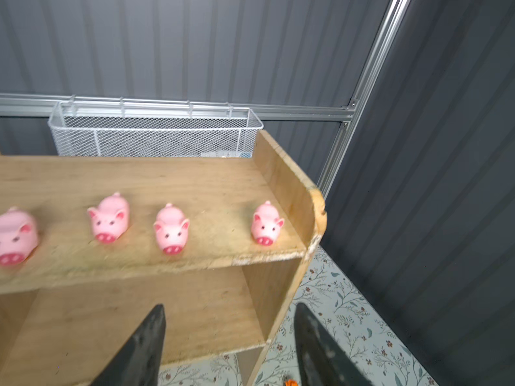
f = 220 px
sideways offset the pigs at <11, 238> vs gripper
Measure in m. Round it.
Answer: 0.18m to the left
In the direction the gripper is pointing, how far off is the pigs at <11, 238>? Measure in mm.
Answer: 84mm
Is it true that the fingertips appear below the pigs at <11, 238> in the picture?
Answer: yes
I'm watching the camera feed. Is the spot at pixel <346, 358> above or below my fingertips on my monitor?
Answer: below
